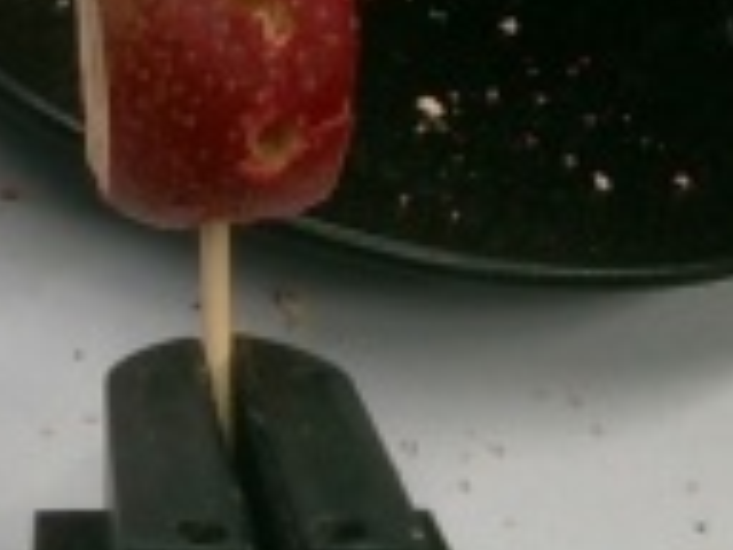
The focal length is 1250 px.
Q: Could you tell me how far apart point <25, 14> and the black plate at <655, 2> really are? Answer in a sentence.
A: The distance is about 12.6 cm.
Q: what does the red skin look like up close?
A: It's dotted with small pale specks and has a couple of rough brownish blemishes.
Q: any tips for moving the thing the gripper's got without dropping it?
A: Keep the jaws closed on the thin stick and move slowly so the heavy end doesn't tip.
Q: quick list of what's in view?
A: red fruit-like piece, wooden stick, gripper jaws, dark plate, crumbs, pale surface
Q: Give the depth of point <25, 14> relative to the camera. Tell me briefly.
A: Roughly 18.5 cm.
